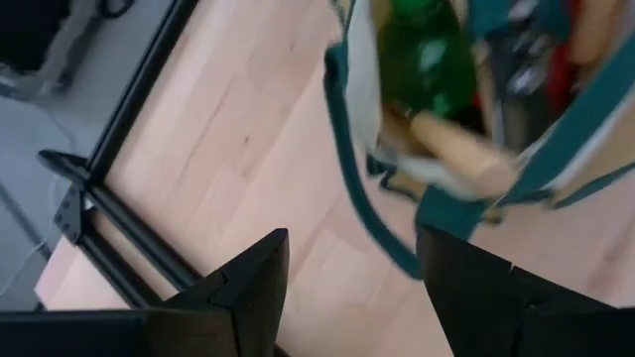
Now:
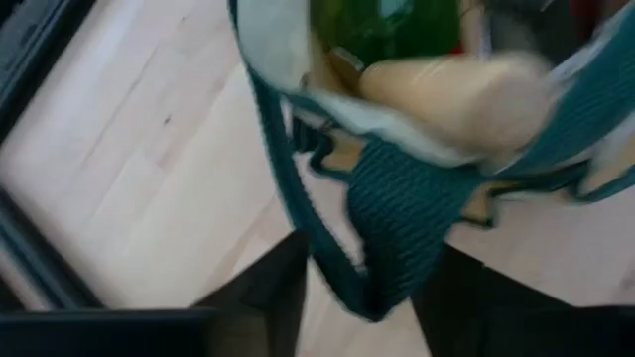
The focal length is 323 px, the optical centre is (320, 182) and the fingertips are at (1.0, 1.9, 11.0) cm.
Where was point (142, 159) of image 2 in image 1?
[229, 171]
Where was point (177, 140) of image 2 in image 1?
[256, 154]
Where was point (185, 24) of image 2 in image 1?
[253, 60]
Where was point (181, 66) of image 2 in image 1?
[254, 95]
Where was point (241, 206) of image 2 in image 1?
[313, 207]
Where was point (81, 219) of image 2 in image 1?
[185, 220]
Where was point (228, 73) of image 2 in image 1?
[295, 100]
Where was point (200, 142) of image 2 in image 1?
[276, 156]
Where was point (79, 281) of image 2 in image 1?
[189, 265]
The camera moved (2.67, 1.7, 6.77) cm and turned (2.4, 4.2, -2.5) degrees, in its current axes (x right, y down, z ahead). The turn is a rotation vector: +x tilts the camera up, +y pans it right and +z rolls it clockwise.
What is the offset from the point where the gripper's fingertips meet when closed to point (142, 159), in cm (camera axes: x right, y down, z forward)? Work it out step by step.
Match in image 1: (229, 171)
Lens distortion: small
Without the rotation = (229, 171) rotated by (-2.4, -4.2, 2.5) degrees = (203, 180)
Parallax in x = 203 - 142 = 61 px
Pixels from centre = 203 - 320 = -117 px
Depth = (focal length × move right - pixels from centre × move ahead) / parallax = (323 × 2.67 - (-117) × 6.77) / 61 = (862.41 - (-792.09)) / 61 = 1654.5 / 61 = 27.1 cm
Right of the camera = (x - centre x) × depth / focal length = (142 - 320) × 27.1 / 323 = -14.9 cm
Down from the camera = (y - centre y) × depth / focal length = (159 - 182) × 27.1 / 323 = -1.9 cm
From the fingertips = (right, down, depth) - fingertips = (-14.9, -1.9, 27.1) - (1.0, 1.9, 11.0) = (-15.9, -3.8, 16.1) cm
Between the fingers? no
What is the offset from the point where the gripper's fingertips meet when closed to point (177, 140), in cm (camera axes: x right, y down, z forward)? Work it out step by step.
Match in image 1: (256, 154)
Lens distortion: small
Without the rotation = (256, 154) rotated by (-2.4, -4.2, 2.5) degrees = (232, 164)
Parallax in x = 232 - 177 = 55 px
Pixels from centre = 232 - 320 = -88 px
Depth = (focal length × move right - pixels from centre × move ahead) / parallax = (323 × 2.67 - (-88) × 6.77) / 55 = (862.41 - (-595.76)) / 55 = 1458.17 / 55 = 26.5 cm
Right of the camera ≈ -11.9 cm
Down from the camera ≈ -3.5 cm
From the fingertips = (right, down, depth) - fingertips = (-11.9, -3.5, 26.5) - (1.0, 1.9, 11.0) = (-12.9, -5.4, 15.5) cm
Between the fingers? no
